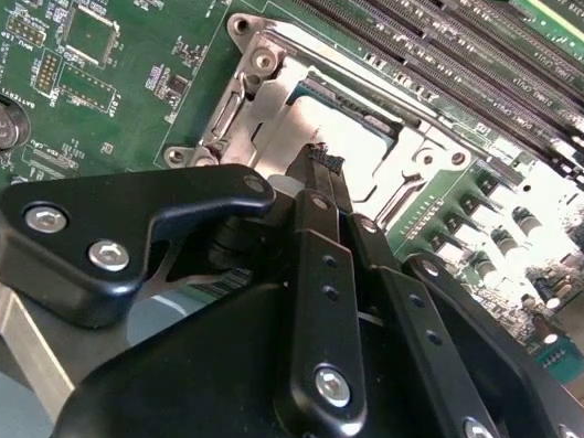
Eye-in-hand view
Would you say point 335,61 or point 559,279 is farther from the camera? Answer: Point 559,279.
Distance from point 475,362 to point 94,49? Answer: Approximately 154 millimeters.
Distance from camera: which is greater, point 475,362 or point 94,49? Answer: Point 94,49.
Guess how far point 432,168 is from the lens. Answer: Approximately 165 millimeters.
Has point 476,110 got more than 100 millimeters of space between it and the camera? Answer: Yep.
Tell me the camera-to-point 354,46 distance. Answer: Approximately 147 millimeters.
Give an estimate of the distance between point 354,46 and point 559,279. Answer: Approximately 139 millimeters.
